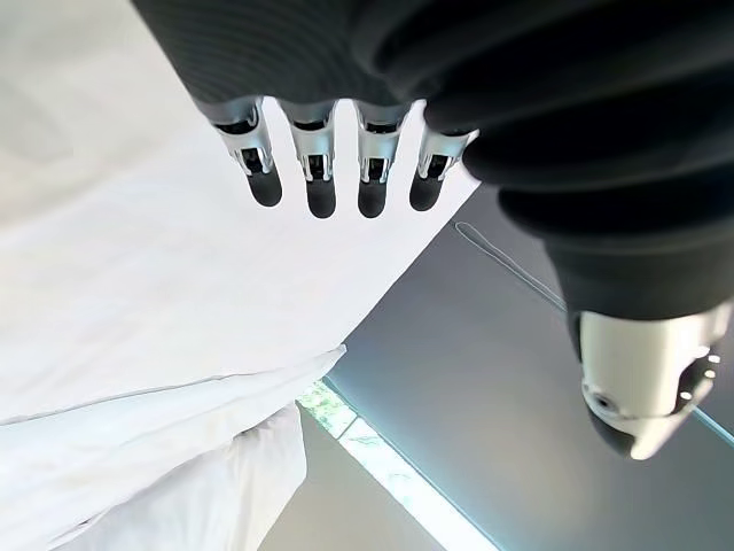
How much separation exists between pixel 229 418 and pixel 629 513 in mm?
1076

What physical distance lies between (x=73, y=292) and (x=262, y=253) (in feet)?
0.51

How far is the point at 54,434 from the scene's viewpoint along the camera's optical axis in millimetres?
312

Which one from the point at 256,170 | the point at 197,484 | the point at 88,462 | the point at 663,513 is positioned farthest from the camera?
the point at 663,513

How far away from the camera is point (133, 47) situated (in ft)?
0.52

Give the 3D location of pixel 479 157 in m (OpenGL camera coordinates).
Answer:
(0.020, 0.026, -0.068)

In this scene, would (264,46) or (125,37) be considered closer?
(264,46)

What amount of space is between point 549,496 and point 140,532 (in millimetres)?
1021

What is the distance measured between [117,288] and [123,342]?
0.238ft

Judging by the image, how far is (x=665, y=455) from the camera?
938 millimetres

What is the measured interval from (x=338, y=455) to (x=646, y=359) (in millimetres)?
1200

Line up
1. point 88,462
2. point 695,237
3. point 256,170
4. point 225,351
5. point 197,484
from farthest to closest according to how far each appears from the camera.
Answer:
point 197,484 > point 225,351 > point 88,462 > point 256,170 > point 695,237

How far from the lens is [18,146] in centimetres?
15.3

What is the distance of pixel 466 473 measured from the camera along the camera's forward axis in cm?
109.9

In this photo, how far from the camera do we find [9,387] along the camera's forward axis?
0.807ft

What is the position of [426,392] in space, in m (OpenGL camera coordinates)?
(0.156, -0.294, -1.099)

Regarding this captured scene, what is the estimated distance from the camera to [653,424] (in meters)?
0.09

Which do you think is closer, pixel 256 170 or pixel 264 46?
pixel 264 46

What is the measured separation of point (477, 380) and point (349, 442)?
0.48 m

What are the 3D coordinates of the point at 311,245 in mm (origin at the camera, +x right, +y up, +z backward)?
(-74, 60, -419)

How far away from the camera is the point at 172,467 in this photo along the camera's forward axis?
1.868 ft

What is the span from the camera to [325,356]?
87.8 centimetres

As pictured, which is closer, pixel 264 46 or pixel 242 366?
pixel 264 46
